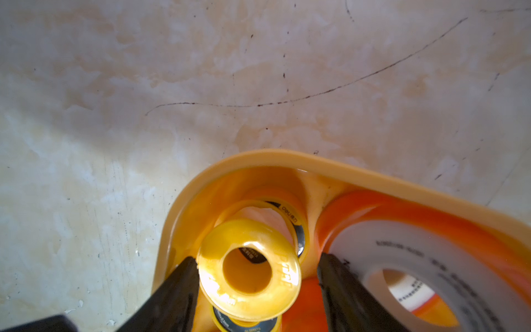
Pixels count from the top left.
[INFO] the all-yellow roll located at (213,287) depth from viewpoint: 9.2 centimetres
[INFO] wrist-cam TCP alignment to the all-yellow roll located at (213,287): 2.3 centimetres to the left / 0.6 centimetres down
